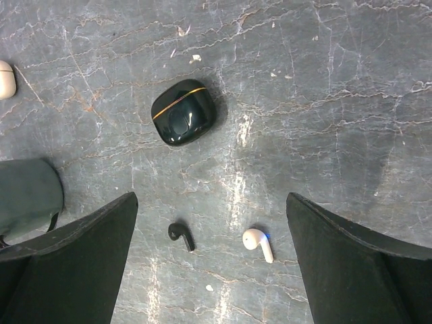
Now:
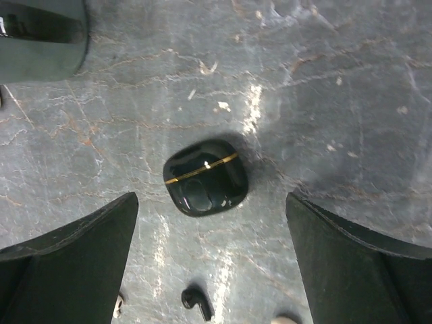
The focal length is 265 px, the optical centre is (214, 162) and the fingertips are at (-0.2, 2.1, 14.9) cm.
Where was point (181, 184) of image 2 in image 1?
[165, 115]
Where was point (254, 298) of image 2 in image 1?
[227, 219]
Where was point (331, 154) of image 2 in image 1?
[273, 80]
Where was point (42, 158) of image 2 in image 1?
[49, 132]
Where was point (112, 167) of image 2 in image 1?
[110, 127]
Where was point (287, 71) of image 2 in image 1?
[238, 23]
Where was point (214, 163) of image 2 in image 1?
[187, 94]
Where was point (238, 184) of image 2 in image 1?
[207, 110]
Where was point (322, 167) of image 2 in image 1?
[269, 90]
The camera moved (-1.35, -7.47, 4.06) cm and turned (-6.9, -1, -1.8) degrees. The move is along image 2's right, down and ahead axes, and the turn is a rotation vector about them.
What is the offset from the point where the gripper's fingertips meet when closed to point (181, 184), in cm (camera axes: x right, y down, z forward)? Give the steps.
In image 1: (165, 115)
Lens distortion: small
Corrected for the turn = (165, 115) rotated by (6.9, 1, 1.8) degrees = (170, 80)
Parallax in y = 80 - 184 = -104 px
Pixels from centre = 80 - 162 = -82 px
Depth = (focal length * move down - pixels from centre * move ahead) / parallax = (265 * (-7.47) - (-82) * 4.06) / (-104) = (-1979.55 - (-332.92)) / (-104) = -1646.63 / (-104) = 15.8 cm
Right of the camera = (x - centre x) * depth / focal length = (181 - 214) * 15.8 / 265 = -2.0 cm
Down from the camera = (y - centre y) * depth / focal length = (184 - 162) * 15.8 / 265 = 1.3 cm
Offset = (right, down, depth) - fingertips = (-2.0, 1.3, 15.8) - (-0.2, 2.1, 14.9) = (-1.8, -0.8, 0.9) cm
Is that point where the fingertips would close? maybe
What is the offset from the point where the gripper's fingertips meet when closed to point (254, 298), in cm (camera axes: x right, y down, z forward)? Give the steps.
In image 1: (227, 219)
Lens distortion: small
Corrected for the turn = (227, 219) rotated by (6.9, 1, 1.8) degrees = (230, 187)
Parallax in y = 187 - 298 = -111 px
Pixels from centre = 187 - 162 = 25 px
Depth = (focal length * move down - pixels from centre * move ahead) / parallax = (265 * (-7.47) - 25 * 4.06) / (-111) = (-1979.55 - 101.5) / (-111) = -2081.05 / (-111) = 18.7 cm
Right of the camera = (x - centre x) * depth / focal length = (254 - 214) * 18.7 / 265 = 2.8 cm
Down from the camera = (y - centre y) * depth / focal length = (298 - 162) * 18.7 / 265 = 9.6 cm
Offset = (right, down, depth) - fingertips = (2.8, 9.6, 18.7) - (-0.2, 2.1, 14.9) = (3.0, 7.5, 3.8) cm
Is that point where the fingertips would close? no
